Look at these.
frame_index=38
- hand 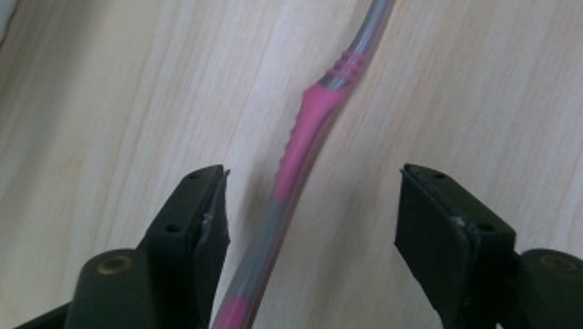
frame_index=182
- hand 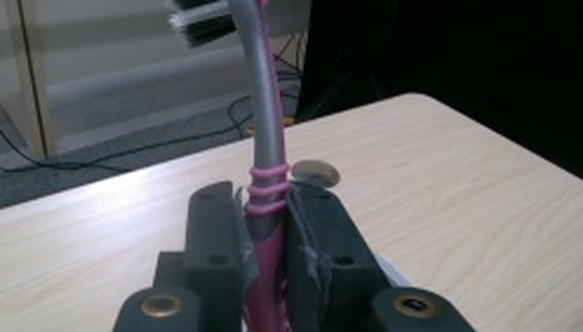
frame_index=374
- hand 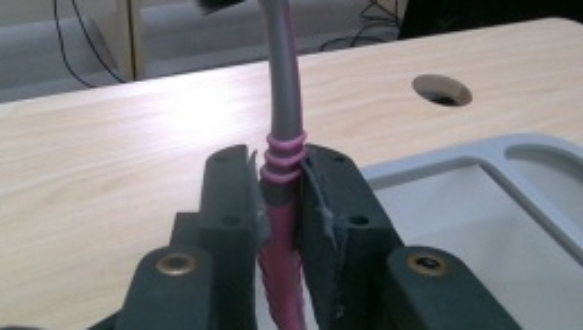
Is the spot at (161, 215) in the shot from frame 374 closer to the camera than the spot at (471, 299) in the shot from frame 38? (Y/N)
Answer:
N.
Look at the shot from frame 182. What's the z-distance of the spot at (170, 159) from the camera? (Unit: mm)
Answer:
1706 millimeters.
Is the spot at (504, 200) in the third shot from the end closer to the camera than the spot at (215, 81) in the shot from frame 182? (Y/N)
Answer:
Y.
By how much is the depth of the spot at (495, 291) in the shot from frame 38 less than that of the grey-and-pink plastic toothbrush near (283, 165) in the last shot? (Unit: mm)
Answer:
26 millimeters.
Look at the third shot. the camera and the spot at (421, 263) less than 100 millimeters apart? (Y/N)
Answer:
Y.
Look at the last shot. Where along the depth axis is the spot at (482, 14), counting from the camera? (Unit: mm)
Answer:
1470 millimeters.
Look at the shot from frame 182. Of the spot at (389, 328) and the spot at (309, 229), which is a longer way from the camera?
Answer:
The spot at (309, 229).
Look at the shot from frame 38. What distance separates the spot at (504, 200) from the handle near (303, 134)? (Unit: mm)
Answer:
69 millimeters.
